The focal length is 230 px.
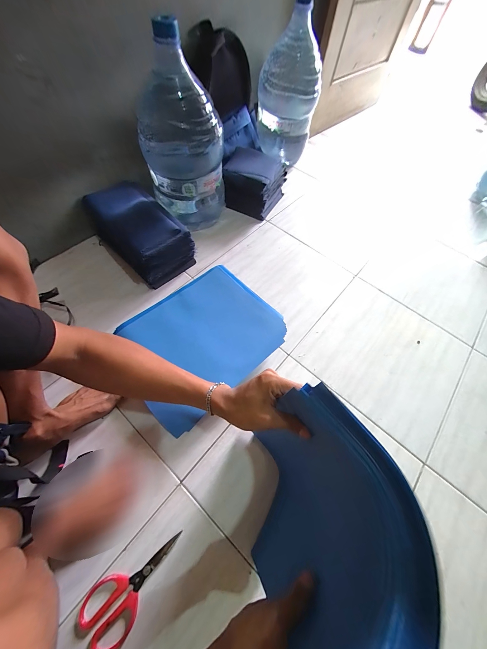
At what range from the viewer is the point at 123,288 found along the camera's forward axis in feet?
2.415

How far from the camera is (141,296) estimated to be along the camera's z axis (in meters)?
0.726

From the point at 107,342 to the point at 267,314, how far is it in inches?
16.17

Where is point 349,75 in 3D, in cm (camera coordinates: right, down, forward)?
(50.7, -119.6, 110.5)

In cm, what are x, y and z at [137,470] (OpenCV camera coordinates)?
(-23.4, 32.2, 51.2)

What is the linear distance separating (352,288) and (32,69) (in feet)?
3.134

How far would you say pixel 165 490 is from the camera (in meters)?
0.492

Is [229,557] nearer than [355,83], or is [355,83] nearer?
[229,557]

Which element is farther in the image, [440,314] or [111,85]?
[440,314]

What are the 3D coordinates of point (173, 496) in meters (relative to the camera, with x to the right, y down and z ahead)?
(-0.148, 0.363, 0.487)

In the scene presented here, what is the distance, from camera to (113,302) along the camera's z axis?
72.7cm

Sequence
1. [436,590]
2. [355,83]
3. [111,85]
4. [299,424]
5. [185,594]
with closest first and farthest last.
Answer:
[436,590]
[299,424]
[185,594]
[111,85]
[355,83]

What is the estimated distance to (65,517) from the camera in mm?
451

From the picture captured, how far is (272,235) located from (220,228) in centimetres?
20.4

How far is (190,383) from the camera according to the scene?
32.5cm

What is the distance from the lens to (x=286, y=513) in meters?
0.383

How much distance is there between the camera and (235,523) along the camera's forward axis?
1.538ft

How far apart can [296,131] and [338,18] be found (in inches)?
15.63

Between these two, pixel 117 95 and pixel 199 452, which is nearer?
pixel 199 452

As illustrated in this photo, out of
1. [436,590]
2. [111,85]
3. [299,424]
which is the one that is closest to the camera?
[436,590]

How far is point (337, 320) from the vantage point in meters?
0.706

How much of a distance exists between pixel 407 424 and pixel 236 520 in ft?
1.533

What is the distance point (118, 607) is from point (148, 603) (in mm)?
52
